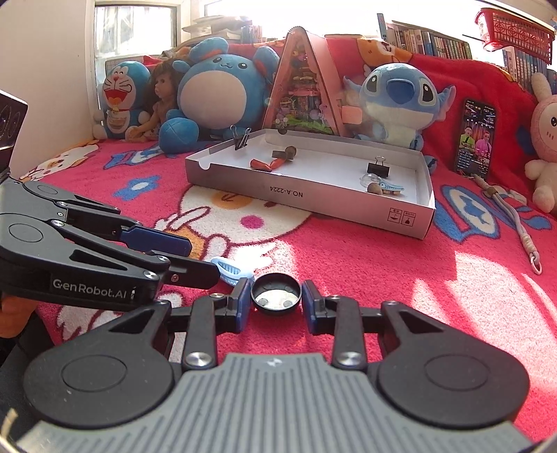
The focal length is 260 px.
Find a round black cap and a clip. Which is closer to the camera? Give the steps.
Round black cap: at (275, 300), depth ~ 15.0 cm
Clip: at (230, 267), depth ~ 18.1 cm
Compare the depths: 15.0 < 18.1
Closer to the camera: round black cap
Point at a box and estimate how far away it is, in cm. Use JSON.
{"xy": [307, 194], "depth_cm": 25.9}
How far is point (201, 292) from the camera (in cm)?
17.2
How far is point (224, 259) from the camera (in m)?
0.188
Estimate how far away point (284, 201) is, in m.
0.275
